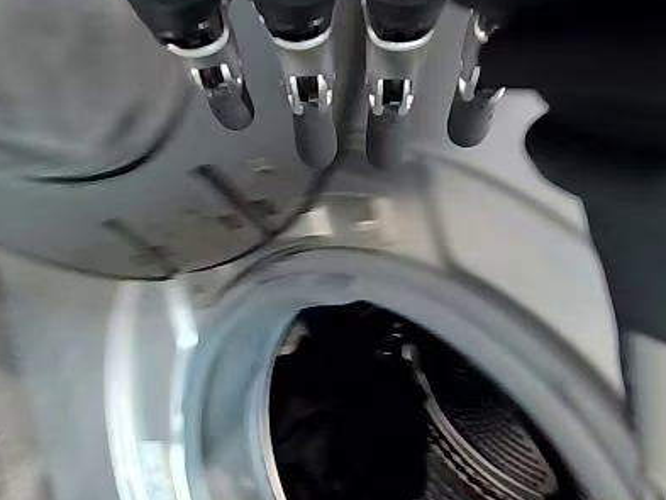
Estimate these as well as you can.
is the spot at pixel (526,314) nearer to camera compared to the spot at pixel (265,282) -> yes
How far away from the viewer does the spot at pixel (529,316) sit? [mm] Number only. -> 246
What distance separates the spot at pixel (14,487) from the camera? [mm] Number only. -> 550
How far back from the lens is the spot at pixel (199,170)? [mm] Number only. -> 299
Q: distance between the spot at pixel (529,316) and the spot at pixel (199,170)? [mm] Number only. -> 191
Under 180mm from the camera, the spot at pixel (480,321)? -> no
